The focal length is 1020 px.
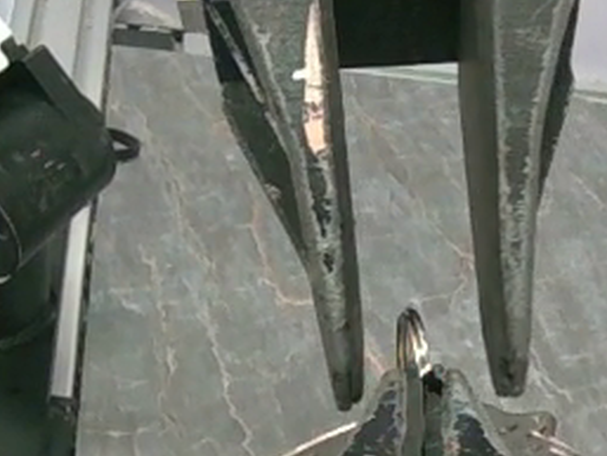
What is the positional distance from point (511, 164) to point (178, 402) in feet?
1.265

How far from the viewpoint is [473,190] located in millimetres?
165

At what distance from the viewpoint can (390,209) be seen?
0.633 meters

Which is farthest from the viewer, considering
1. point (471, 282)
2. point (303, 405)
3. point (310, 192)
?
point (471, 282)

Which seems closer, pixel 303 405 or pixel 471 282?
pixel 303 405

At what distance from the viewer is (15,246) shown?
1.371 ft

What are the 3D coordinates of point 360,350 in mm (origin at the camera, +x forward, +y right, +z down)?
(162, 9, 19)

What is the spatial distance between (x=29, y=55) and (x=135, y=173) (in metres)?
0.184

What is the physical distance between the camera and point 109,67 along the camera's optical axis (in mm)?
678

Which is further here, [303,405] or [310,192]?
[303,405]

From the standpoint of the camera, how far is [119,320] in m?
0.544

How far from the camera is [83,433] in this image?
0.496 m

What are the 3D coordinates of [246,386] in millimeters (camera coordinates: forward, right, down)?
(528, -27, 81)

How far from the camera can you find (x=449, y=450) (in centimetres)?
10.6

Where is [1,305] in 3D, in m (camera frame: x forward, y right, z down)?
(0.482, -0.135, 0.036)

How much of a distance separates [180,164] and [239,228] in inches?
2.32

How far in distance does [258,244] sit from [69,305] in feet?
0.367

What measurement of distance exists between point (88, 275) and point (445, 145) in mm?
253

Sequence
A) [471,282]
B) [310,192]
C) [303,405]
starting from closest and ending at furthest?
[310,192] < [303,405] < [471,282]

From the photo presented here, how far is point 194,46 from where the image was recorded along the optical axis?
736mm

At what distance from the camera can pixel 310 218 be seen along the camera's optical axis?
0.516 ft

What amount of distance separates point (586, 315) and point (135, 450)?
275 millimetres
